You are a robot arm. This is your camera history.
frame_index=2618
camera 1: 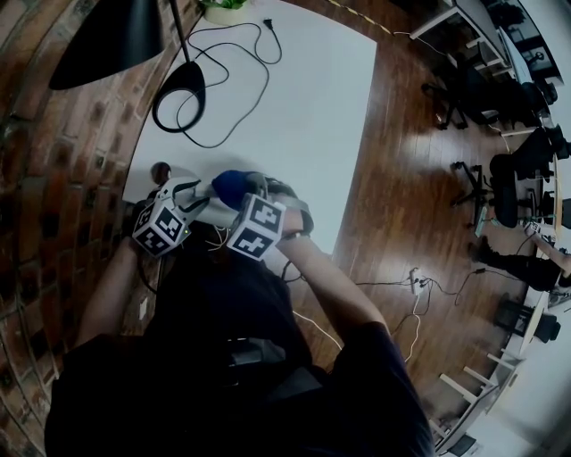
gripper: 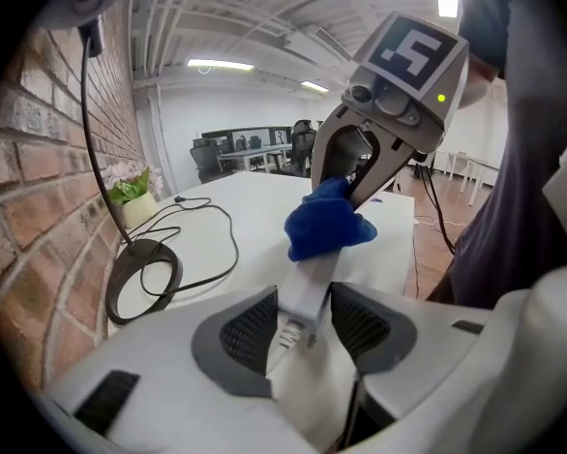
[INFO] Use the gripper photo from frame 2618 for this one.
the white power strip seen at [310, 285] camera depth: 10cm
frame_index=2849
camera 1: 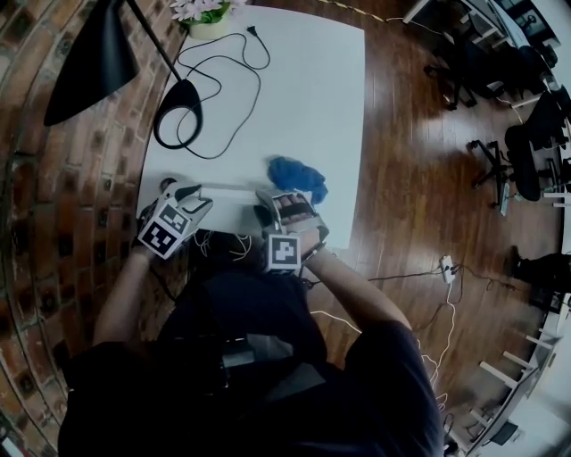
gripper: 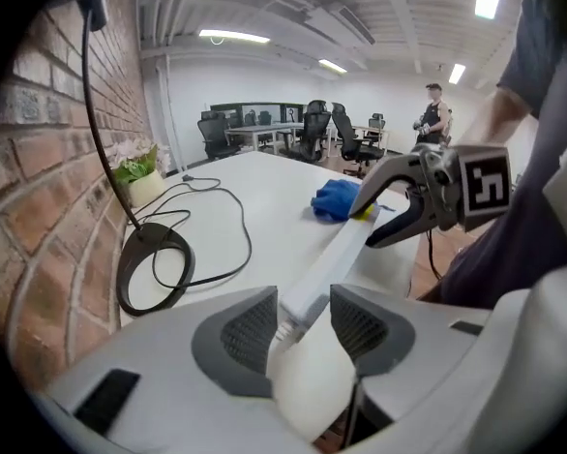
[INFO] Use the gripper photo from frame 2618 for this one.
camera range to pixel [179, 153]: 279cm
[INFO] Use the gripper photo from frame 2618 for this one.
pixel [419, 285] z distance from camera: 75cm
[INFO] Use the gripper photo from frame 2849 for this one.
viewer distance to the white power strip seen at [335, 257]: 14cm
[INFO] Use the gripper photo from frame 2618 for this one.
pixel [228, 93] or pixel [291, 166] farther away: pixel [228, 93]
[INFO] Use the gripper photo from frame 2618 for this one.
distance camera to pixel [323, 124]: 13cm
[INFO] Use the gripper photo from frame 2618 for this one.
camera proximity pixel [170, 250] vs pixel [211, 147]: pixel [170, 250]
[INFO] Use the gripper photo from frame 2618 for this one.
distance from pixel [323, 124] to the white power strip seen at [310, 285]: 16cm
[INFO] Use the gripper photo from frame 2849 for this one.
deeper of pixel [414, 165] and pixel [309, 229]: pixel [309, 229]
